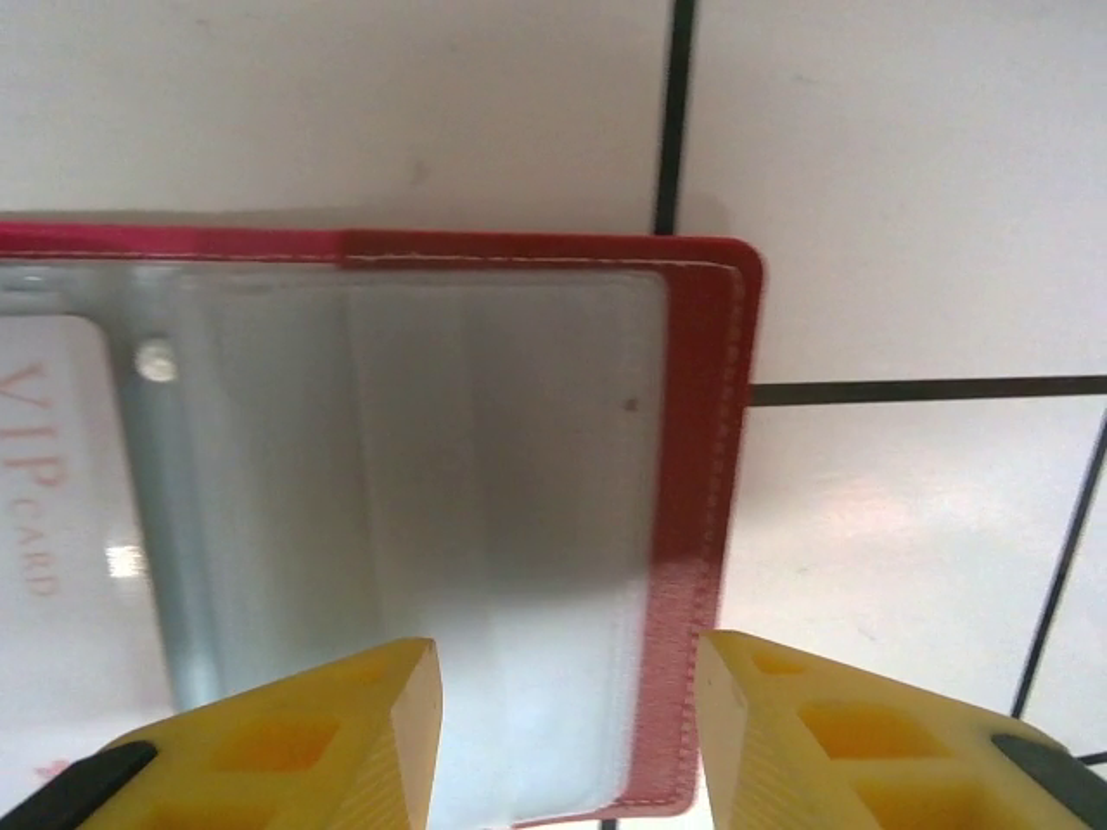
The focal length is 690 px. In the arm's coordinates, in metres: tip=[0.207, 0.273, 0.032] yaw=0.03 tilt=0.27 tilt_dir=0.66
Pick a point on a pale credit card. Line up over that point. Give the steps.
Pale credit card: pixel (82, 661)
Going straight down, the gripper lands at: (546, 614)
Gap right in the picture: about -0.066 m
Gap up in the picture: about 0.003 m
Picture right, in the arm's axes = (cos(yaw), sin(yaw)) = (cos(0.03), sin(0.03)) = (1.000, 0.030)
Picture up, in the arm's axes = (-sin(yaw), cos(yaw)) = (-0.030, 1.000)
Move = gap right * picture right + gap up * picture up = -0.066 * (1.000, 0.030) + 0.003 * (-0.030, 1.000) = (-0.066, 0.001) m
Target = tip + move = (0.207, 0.273) + (-0.066, 0.001) = (0.141, 0.274) m
Distance to move = sqrt((-0.066)^2 + 0.001^2) = 0.066 m
Lined up already (within 0.02 m)? 0.066 >= 0.02, so no
